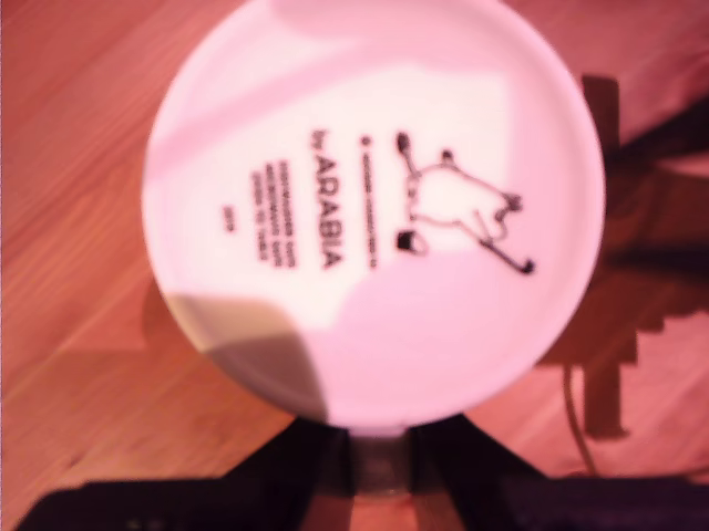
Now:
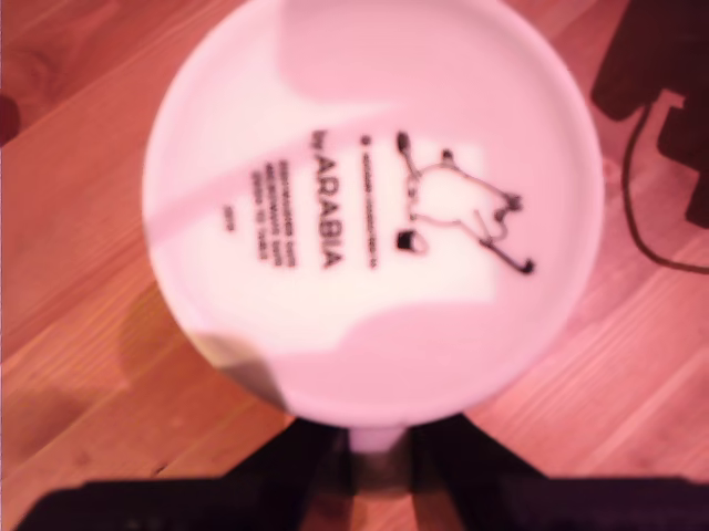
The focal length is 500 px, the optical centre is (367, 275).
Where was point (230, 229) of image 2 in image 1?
moved
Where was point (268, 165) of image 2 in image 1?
moved
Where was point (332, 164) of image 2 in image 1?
moved
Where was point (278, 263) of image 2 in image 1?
moved
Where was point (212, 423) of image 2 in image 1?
[123, 413]
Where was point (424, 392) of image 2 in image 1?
moved
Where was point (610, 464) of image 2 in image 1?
[546, 433]
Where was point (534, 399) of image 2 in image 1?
hidden
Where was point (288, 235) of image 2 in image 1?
moved
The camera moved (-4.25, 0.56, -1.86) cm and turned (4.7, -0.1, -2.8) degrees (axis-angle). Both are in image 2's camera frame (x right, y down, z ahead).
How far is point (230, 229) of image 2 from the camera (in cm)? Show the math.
Match in image 1: it moved, so can't triangulate
Depth ≈ 8.2 cm
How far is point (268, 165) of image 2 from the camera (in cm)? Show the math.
Match in image 1: it moved, so can't triangulate
Depth ≈ 8.3 cm
